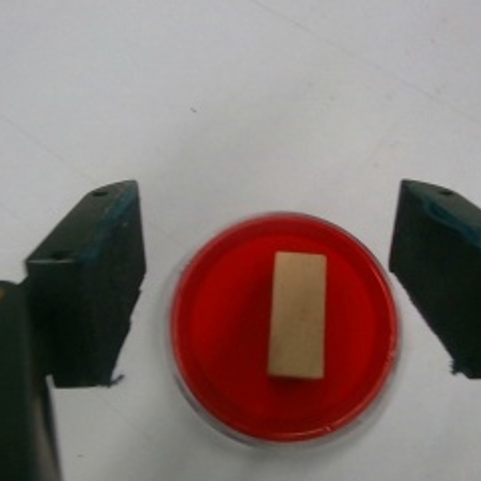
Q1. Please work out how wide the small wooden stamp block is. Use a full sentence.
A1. The small wooden stamp block has a width of 15 millimeters.

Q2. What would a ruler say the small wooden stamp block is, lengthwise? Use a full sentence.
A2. The estimated length of the small wooden stamp block is 35 millimeters.

